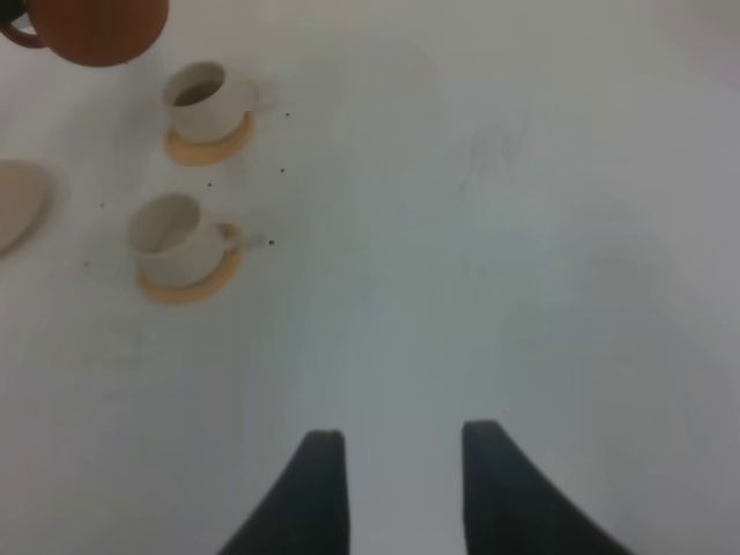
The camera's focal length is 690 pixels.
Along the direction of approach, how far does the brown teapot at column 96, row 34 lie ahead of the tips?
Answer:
Approximately 38.4 centimeters.
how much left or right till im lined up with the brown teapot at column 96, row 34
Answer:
About 17.9 centimeters left.
